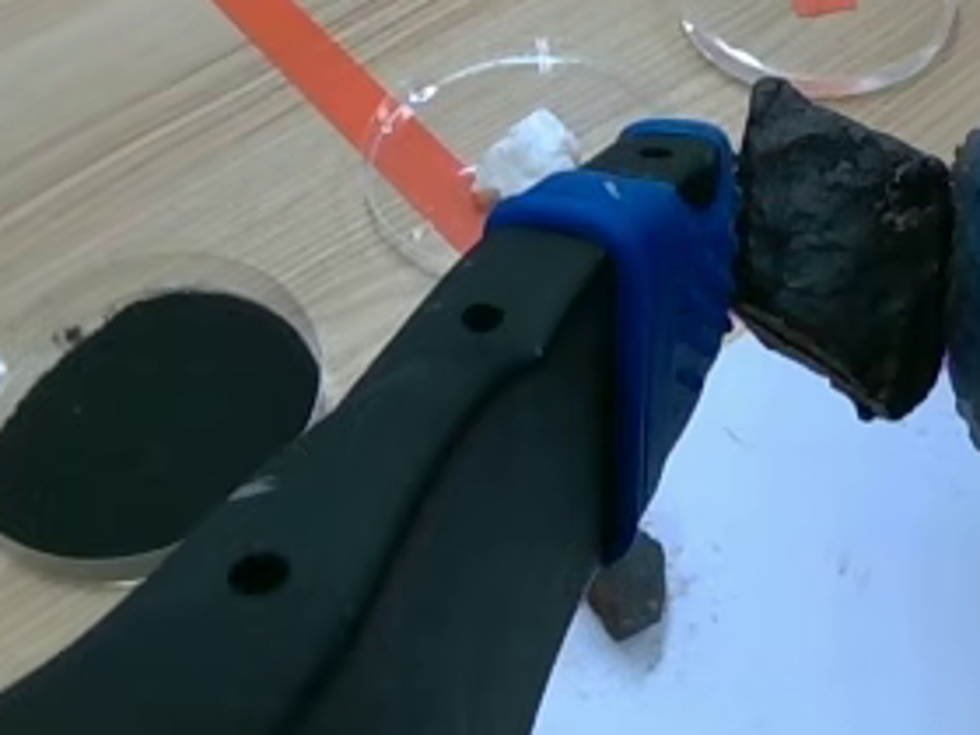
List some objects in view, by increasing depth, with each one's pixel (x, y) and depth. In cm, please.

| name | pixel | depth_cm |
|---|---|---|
| white chunk | [540, 145] | 39.5 |
| clear petri dish | [474, 106] | 41.5 |

